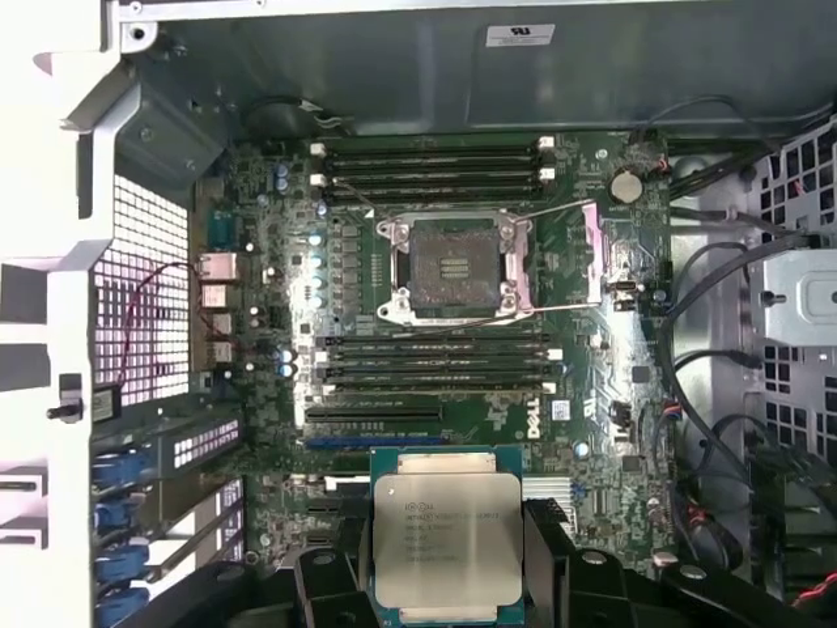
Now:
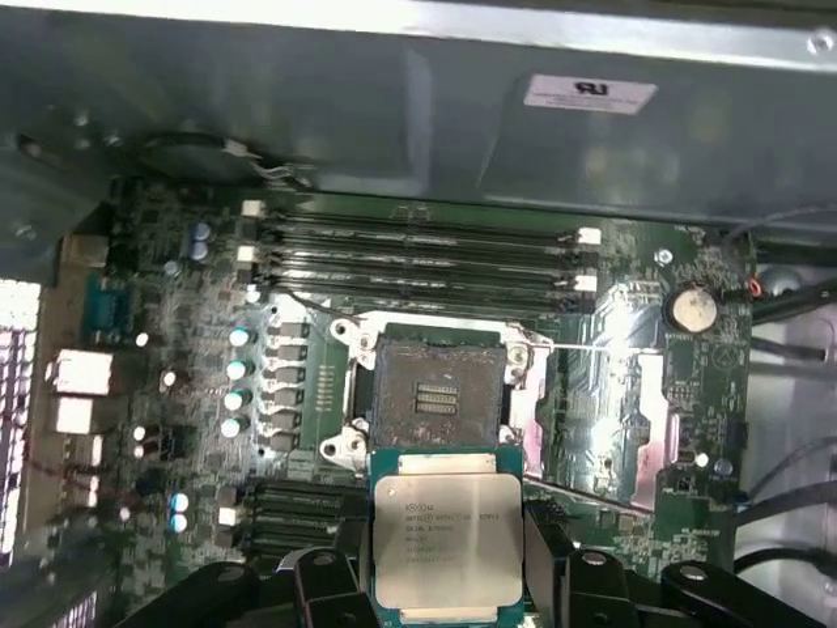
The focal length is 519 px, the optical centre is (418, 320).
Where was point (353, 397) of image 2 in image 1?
[397, 272]
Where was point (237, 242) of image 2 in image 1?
[306, 176]
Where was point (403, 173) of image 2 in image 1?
[416, 115]
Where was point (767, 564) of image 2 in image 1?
[699, 362]
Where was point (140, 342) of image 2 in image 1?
[249, 248]
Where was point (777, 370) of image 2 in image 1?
[695, 229]
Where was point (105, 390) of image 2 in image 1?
[233, 277]
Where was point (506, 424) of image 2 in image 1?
[504, 280]
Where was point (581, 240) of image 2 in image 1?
[541, 145]
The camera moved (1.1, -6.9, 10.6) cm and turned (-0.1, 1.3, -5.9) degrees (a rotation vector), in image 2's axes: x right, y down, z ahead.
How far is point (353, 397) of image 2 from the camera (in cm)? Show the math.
In image 1: (397, 272)
Lens distortion: small
Without the rotation = (397, 272) rotated by (0.1, -1.3, 5.9) degrees = (390, 269)
Disparity in y = 269 - 397 = -128 px
Pixels from centre = 269 - 320 = -51 px
Depth = (focal length * move down - pixels from centre * move ahead) / disparity = (519 * (-6.9) - (-51) * 10.6) / (-128) = (-3581.1 - (-540.6)) / (-128) = -3040.5 / (-128) = 23.8 cm
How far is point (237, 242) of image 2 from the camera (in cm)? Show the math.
In image 1: (306, 176)
Lens distortion: small
Without the rotation = (306, 176) rotated by (0.1, -1.3, 5.9) degrees = (309, 163)
Disparity in y = 163 - 242 = -79 px
Pixels from centre = 163 - 320 = -157 px
Depth = (focal length * move down - pixels from centre * move ahead) / disparity = (519 * (-6.9) - (-157) * 10.6) / (-79) = (-3581.1 - (-1664.2)) / (-79) = -1916.9 / (-79) = 24.3 cm
